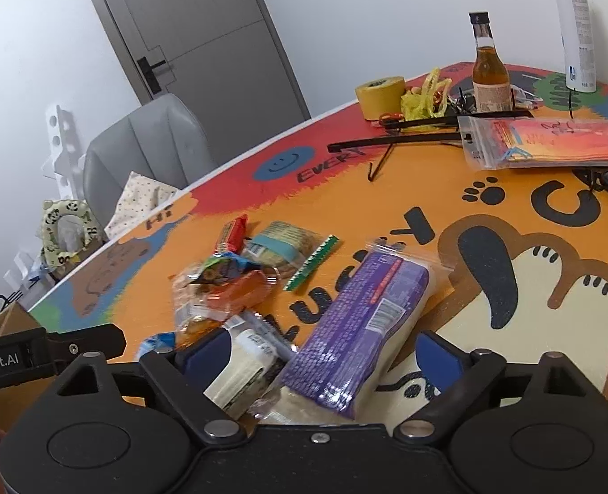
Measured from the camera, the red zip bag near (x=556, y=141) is 9.6 inches away.
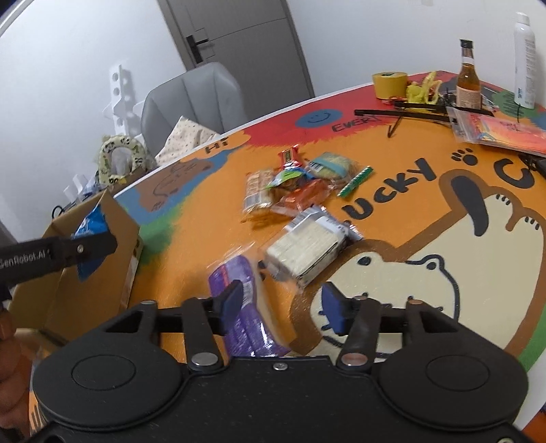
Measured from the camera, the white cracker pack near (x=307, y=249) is 8.4 inches away.
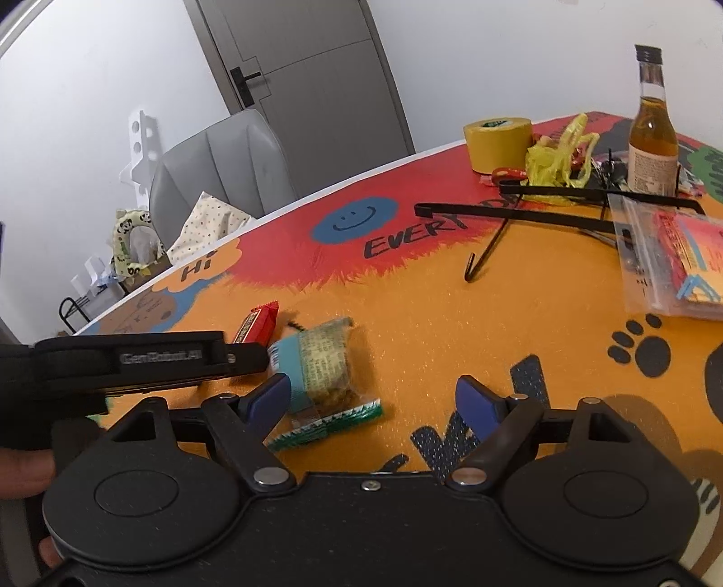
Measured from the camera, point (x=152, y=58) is 44.1 inches away.
